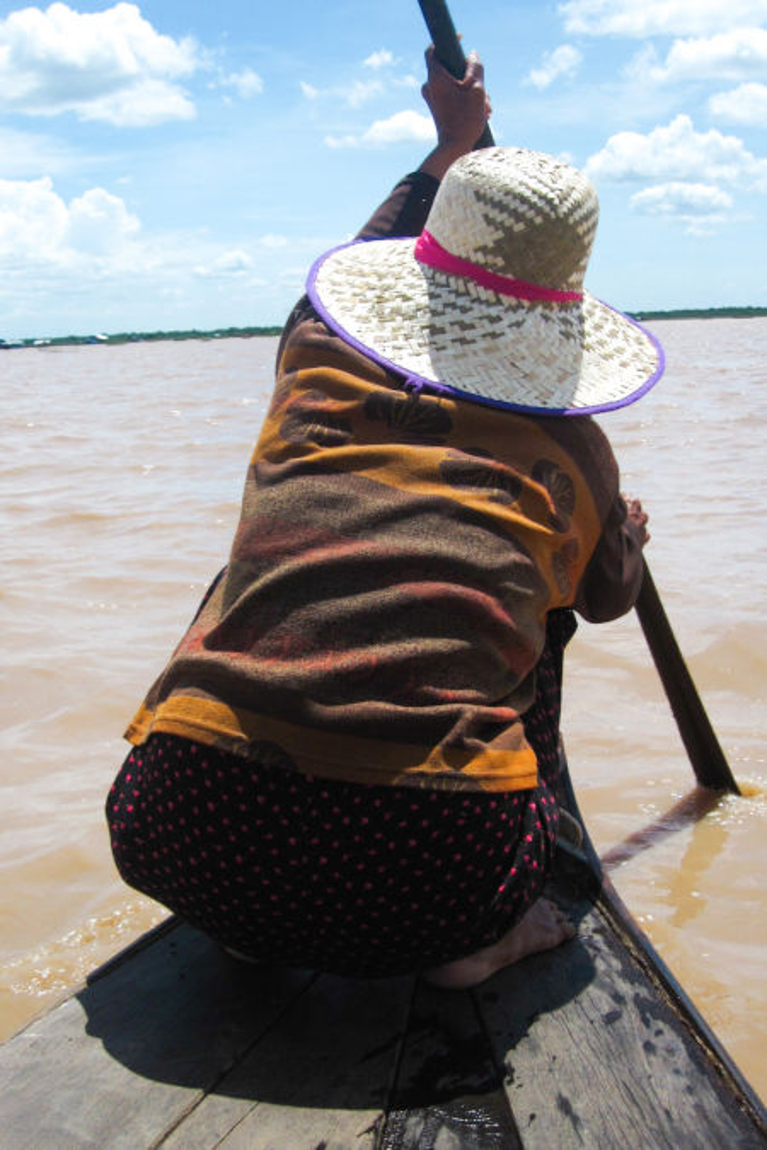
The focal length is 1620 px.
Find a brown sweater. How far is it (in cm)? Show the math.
Position in the image: (397, 573)
Endpoints: (290, 762), (433, 184)
Apparent size = √((433 - 290)² + (762 - 184)²) = 595 px
Real size ≈ 55.7 cm
Depth = focal length × real size / apparent size = 1620 × 55.7 / 595 = 151.7 cm
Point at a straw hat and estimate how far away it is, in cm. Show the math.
Position in the image: (491, 295)
Endpoints: (321, 258), (658, 346)
Apparent size = √((658 - 321)² + (346 - 258)²) = 348 px
Real size ≈ 35.7 cm
Depth = focal length × real size / apparent size = 1620 × 35.7 / 348 = 166.2 cm
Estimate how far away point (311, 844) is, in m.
1.48
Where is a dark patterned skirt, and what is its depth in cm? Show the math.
Position in the image: (333, 854)
Endpoints: (111, 840), (551, 861)
Apparent size = √((551 - 111)² + (861 - 840)²) = 441 px
Real size ≈ 41.1 cm
Depth = focal length × real size / apparent size = 1620 × 41.1 / 441 = 151.0 cm
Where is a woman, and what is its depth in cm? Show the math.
Position in the image: (401, 590)
Endpoints: (305, 965), (476, 65)
Apparent size = √((476 - 305)² + (965 - 65)²) = 916 px
Real size ≈ 87.0 cm
Depth = focal length × real size / apparent size = 1620 × 87.0 / 916 = 153.9 cm
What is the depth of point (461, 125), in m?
2.14
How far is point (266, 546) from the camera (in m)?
1.53
